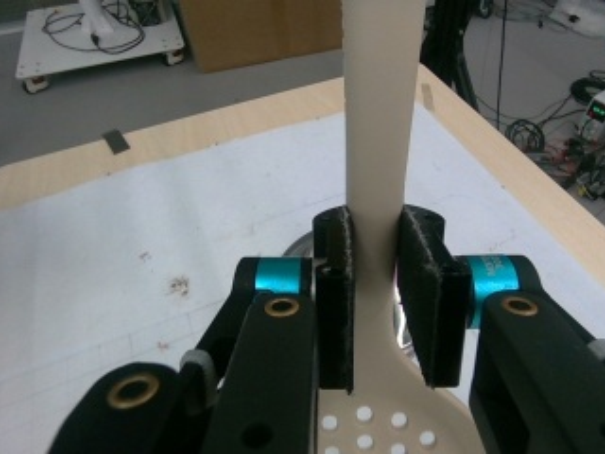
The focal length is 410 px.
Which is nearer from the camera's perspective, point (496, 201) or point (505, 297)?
point (505, 297)

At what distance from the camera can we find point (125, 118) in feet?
5.356

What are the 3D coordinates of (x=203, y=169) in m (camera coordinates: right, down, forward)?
(-0.109, -0.064, 0.466)

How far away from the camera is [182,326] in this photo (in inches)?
13.55

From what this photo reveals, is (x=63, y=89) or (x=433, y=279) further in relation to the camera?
(x=63, y=89)

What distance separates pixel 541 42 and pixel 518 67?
0.281 metres

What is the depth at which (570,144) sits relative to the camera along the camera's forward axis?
1.379 meters

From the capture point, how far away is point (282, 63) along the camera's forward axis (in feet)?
6.014

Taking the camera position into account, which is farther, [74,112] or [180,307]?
[74,112]

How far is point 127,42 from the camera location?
1.854 m

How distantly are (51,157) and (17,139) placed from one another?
1.320 meters

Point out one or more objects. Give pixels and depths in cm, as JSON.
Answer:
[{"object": "handle", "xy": [380, 104], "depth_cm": 8.5}]

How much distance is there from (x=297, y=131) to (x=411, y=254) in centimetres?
42.7

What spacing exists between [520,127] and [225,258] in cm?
143.5

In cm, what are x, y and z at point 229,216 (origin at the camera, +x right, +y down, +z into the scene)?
(-7.2, -1.0, 41.8)

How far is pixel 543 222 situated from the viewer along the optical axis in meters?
0.389

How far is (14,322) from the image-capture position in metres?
0.360

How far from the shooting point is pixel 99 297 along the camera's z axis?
0.368 metres
